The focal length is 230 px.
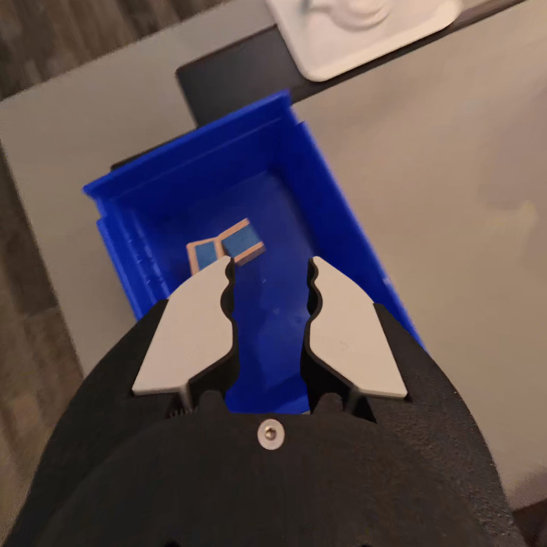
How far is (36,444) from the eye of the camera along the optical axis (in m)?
1.032

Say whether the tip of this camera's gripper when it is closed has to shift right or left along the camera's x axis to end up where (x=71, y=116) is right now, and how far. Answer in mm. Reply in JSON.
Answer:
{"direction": "left", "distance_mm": 288}

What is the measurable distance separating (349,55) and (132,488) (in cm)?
45.0

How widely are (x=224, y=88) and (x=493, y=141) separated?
36.8cm

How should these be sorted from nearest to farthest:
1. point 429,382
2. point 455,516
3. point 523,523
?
point 455,516, point 429,382, point 523,523

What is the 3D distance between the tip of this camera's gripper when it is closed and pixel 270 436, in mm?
102

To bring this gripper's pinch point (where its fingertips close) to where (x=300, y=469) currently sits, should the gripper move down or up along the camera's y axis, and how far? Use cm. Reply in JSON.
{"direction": "down", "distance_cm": 4.6}

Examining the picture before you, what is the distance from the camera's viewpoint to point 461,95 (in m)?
0.306

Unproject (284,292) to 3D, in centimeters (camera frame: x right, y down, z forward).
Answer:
(1.4, 2.5, 29.7)

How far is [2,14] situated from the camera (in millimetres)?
1182

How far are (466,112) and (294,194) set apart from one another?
0.827 ft

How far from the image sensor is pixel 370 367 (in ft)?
0.223

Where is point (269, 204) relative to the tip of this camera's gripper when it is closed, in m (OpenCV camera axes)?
(-0.004, -0.084, 0.161)

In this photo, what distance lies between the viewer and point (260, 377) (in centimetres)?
29.2

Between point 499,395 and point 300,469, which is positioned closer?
point 300,469

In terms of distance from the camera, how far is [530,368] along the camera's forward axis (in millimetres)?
280

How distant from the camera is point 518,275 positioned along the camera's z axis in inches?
11.32

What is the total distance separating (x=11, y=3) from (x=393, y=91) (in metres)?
2.089

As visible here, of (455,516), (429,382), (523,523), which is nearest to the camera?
(455,516)

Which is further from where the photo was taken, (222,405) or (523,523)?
(523,523)

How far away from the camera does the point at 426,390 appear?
6.2 cm

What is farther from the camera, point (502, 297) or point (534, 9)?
point (534, 9)

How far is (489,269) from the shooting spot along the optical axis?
0.290 meters

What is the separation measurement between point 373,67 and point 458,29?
0.412 feet

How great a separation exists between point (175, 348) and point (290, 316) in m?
0.231

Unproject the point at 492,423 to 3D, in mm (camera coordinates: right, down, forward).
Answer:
(266, 182, 279)

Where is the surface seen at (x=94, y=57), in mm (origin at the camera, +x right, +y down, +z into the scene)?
(-886, -1067, 1136)
